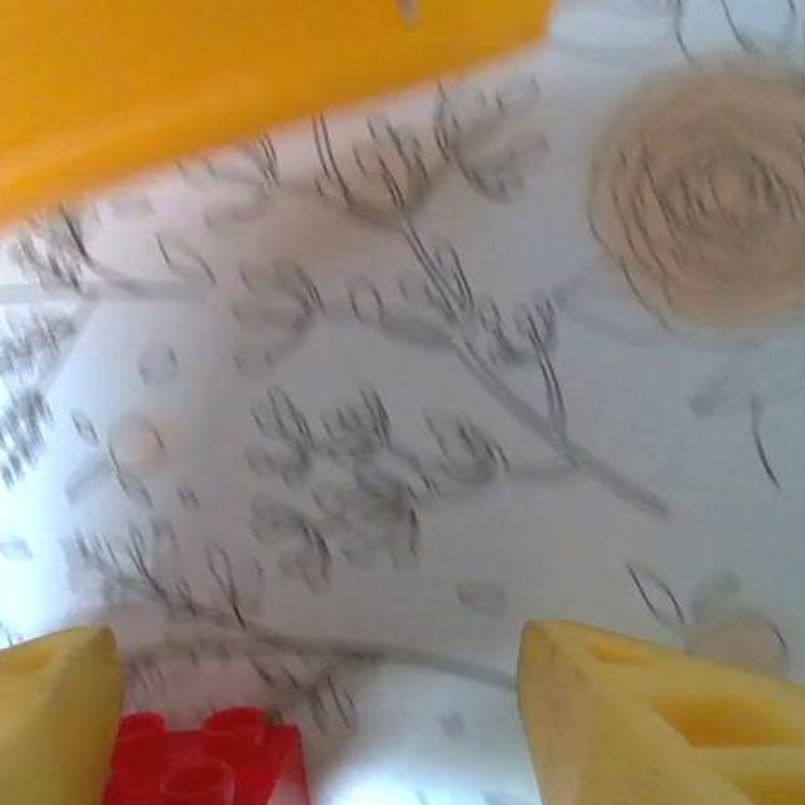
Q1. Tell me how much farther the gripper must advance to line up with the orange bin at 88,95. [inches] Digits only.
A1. 0.6

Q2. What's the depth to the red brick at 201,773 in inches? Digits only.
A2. 3.7

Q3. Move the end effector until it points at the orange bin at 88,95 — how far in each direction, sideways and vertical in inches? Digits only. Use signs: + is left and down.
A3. 1.0, -2.7

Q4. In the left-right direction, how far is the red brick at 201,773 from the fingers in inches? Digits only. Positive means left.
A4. 0.6

